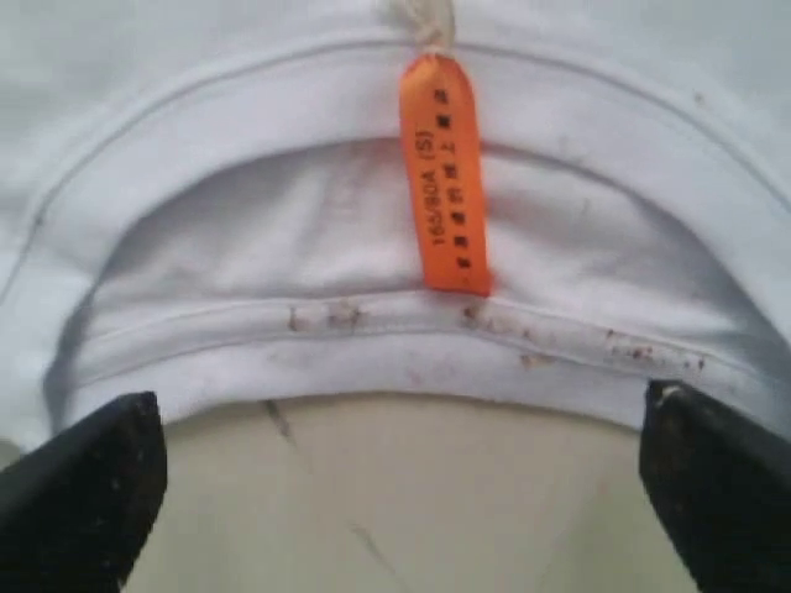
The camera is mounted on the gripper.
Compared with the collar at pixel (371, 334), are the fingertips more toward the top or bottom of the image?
bottom
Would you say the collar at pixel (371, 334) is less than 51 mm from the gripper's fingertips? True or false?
true
